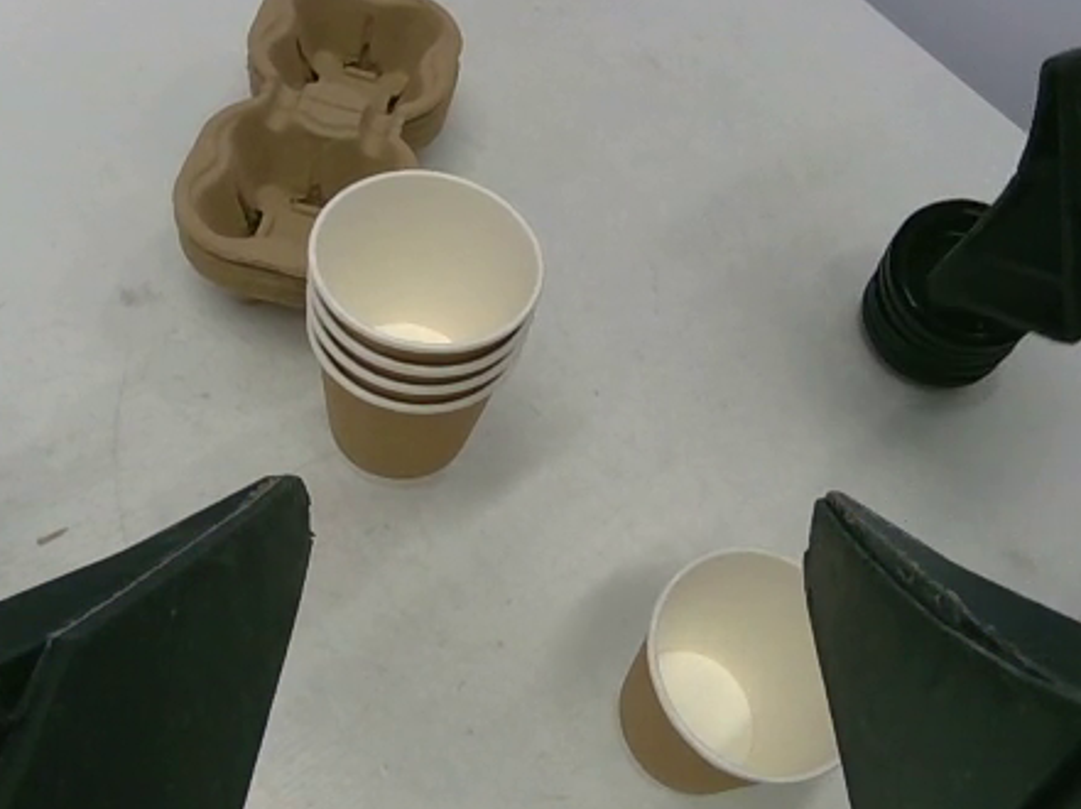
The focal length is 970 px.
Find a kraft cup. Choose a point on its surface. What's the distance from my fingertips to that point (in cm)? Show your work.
Where the fingertips would meet: pixel (553, 507), depth ≈ 14.9 cm
Kraft cup: pixel (724, 709), depth ≈ 43.3 cm
Ahead = object depth − fingertip depth = 43.3 − 14.9 = 28.4 cm
Right of the fingertips ≈ 6.7 cm
Down from the fingertips ≈ 12.4 cm
Distance = √(ahead² + right² + down²) = √(28.4² + 6.7² + 12.4²) = 31.7 cm
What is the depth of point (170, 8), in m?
0.586
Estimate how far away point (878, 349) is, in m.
0.567
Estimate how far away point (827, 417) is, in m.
0.539
